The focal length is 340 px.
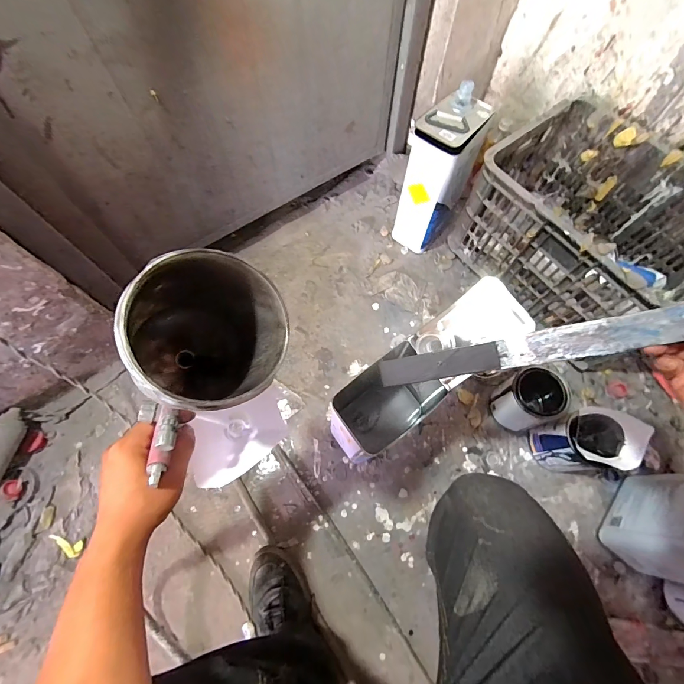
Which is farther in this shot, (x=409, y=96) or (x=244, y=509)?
(x=409, y=96)

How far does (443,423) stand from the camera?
0.761 m

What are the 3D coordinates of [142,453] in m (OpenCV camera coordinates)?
(-0.184, 0.103, 0.316)

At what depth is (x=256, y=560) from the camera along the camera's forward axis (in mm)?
613

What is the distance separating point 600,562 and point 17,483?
46.37 inches

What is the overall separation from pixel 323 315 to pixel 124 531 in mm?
641

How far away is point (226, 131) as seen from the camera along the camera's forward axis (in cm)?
67.6

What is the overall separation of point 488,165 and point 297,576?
86.4 cm

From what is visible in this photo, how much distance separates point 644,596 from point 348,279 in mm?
891

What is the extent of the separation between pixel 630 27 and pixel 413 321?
71.9 cm

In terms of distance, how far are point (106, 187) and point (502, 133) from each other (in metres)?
0.925

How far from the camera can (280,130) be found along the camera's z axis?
0.744m

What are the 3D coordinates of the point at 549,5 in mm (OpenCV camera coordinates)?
(460, -748, 763)

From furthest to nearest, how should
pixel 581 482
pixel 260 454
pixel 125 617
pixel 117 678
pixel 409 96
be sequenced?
pixel 409 96 → pixel 581 482 → pixel 260 454 → pixel 125 617 → pixel 117 678

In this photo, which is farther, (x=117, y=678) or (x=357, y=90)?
(x=357, y=90)

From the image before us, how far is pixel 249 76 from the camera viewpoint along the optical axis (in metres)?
0.630

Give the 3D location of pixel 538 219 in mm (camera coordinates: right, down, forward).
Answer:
(374, -233, 653)

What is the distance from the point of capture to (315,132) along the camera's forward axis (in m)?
0.814

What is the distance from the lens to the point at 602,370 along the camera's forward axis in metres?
0.812

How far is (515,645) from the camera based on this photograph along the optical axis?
0.358 m

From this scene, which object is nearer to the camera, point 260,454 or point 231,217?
point 260,454

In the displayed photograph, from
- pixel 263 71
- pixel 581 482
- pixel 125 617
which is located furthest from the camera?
pixel 581 482

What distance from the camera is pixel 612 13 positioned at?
0.691m
